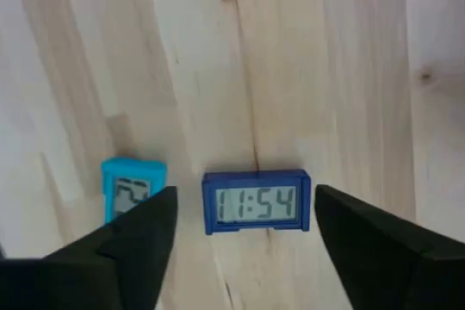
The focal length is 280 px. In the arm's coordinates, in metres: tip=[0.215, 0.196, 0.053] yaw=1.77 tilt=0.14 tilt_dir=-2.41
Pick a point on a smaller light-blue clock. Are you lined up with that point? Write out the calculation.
Smaller light-blue clock: at (132, 189)
Where the gripper would land: (250, 157)
Gap right in the picture ≈ -0.070 m
Gap up in the picture ≈ -0.017 m
Picture right, in the arm's axes = (cos(yaw), sin(yaw)) = (cos(1.77), sin(1.77)) = (-0.198, 0.980)
Picture up, in the arm's axes = (-sin(yaw), cos(yaw)) = (-0.980, -0.198)
Move = gap right × picture right + gap up × picture up = -0.070 × (-0.198, 0.980) + (-0.017) × (-0.980, -0.198) = (0.031, -0.065) m
New position = tip + move = (0.215, 0.196) + (0.031, -0.065) = (0.246, 0.131) m
Length of the move = √(0.031² + (-0.065)²) = 0.072 m
Lined up (within 0.02 m)? 0.072 ≥ 0.02, so no
